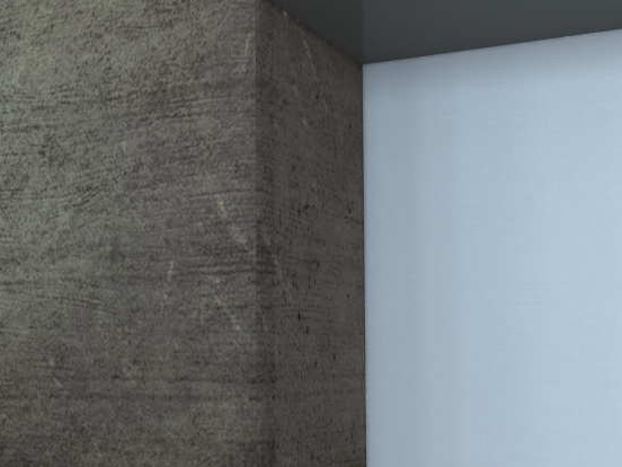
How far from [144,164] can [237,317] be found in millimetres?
282

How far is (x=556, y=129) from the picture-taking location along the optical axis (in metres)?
1.66

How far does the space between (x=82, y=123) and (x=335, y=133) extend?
16.3 inches

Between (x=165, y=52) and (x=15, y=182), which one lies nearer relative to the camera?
(x=165, y=52)

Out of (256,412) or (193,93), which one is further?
(193,93)

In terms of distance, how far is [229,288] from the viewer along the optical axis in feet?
4.69

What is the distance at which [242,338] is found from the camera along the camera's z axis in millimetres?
1410

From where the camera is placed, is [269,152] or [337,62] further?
[337,62]

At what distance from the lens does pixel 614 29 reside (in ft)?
5.39

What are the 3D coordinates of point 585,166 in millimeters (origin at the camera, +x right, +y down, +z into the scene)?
(448, -109, 1635)

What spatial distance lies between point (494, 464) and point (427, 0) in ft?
2.47

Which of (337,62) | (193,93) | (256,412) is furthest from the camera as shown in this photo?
(337,62)

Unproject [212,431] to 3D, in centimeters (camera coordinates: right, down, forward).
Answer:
(-14, 28, 141)

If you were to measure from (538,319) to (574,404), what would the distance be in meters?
0.15

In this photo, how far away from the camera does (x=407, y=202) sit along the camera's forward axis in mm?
1761

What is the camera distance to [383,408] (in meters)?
1.74

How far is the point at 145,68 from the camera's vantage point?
5.02 feet

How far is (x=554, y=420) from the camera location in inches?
63.3

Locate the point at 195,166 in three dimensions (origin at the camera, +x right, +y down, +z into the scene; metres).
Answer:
(-0.17, -0.10, 1.48)

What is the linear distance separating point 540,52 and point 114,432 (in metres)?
0.93

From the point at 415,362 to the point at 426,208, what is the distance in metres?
0.27

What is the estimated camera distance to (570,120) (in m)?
1.66

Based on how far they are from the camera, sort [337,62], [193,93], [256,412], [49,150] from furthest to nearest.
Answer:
[337,62]
[49,150]
[193,93]
[256,412]
